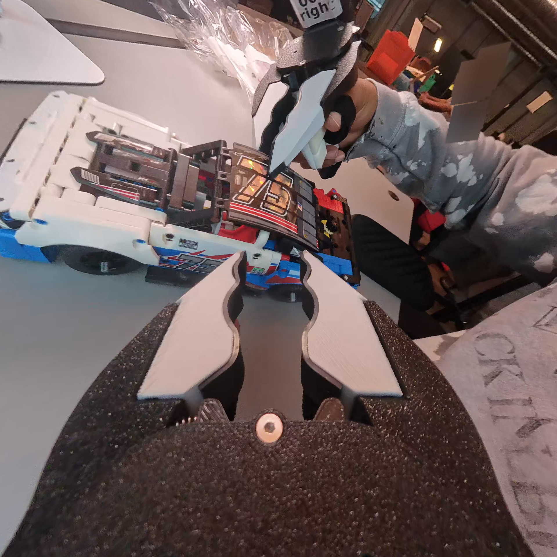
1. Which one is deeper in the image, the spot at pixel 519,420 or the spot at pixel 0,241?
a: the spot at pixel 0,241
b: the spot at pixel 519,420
b
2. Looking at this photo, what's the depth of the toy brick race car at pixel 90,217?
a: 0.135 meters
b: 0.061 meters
a
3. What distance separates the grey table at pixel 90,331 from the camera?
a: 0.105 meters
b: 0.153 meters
b
